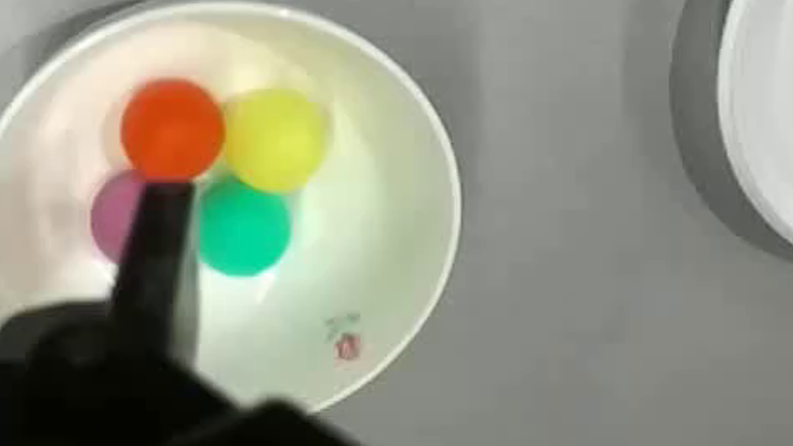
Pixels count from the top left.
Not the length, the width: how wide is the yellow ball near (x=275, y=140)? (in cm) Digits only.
4.0

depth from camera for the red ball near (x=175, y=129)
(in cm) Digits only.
45.5

